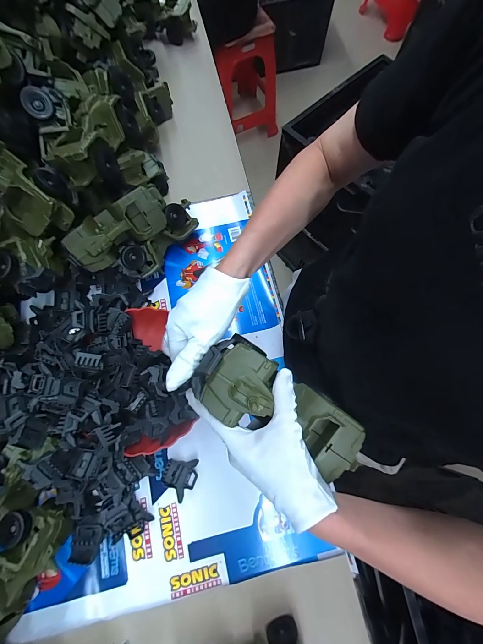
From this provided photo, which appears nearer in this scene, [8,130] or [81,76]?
[8,130]

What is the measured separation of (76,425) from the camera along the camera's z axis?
1.306 feet

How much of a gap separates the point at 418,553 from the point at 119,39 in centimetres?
91.5

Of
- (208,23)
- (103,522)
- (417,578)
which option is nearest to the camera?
(417,578)

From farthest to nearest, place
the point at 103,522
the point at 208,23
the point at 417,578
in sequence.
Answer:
the point at 208,23 > the point at 103,522 > the point at 417,578

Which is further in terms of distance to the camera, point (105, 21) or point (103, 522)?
point (105, 21)

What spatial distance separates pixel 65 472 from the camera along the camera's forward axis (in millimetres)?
415

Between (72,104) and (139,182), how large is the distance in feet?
0.585

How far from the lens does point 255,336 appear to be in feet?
1.765

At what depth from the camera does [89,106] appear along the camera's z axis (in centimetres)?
43.3

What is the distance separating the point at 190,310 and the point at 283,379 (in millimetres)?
118

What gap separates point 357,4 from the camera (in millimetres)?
1657

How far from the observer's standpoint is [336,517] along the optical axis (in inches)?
9.42

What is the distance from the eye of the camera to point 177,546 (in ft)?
1.444

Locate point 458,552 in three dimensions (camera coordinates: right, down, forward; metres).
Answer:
(0.187, 0.198, 0.233)

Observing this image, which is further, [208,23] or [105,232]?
[208,23]

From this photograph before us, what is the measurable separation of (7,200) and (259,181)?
1.451 metres

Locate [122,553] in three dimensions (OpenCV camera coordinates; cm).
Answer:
(-19.2, 37.4, 43.7)

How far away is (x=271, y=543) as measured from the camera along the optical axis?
1.455 ft

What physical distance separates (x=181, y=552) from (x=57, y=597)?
198mm

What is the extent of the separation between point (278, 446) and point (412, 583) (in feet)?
0.511

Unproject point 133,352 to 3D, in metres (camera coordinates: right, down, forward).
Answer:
(-0.189, 0.054, 0.474)

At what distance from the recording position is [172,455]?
47.6 centimetres
